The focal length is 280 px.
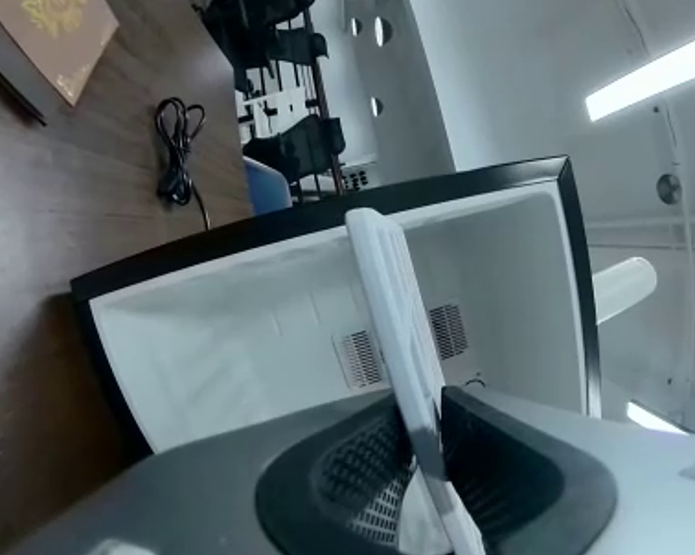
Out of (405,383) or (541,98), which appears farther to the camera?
(541,98)

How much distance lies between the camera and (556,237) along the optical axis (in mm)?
193

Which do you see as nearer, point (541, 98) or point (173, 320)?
point (173, 320)

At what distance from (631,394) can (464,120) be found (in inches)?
134.96

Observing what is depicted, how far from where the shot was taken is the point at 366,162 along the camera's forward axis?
10.920 feet

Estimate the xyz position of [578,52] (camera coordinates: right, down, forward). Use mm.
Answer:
(1893, -2025, 1413)

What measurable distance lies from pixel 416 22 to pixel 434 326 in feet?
10.606

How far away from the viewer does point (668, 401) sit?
4.548ft

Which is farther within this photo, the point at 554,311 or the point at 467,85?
the point at 467,85

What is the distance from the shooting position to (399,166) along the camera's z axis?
346.5 centimetres

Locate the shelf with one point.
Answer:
[399,328]

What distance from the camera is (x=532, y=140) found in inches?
88.43

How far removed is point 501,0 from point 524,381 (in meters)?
3.737

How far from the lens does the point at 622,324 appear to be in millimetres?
1912

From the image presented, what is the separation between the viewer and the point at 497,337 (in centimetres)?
36.0

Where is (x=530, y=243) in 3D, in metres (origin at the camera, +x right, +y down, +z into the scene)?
(0.175, -0.032, 0.227)

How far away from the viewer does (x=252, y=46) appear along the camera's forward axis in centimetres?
164.4

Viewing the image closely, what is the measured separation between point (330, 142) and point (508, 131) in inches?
71.43
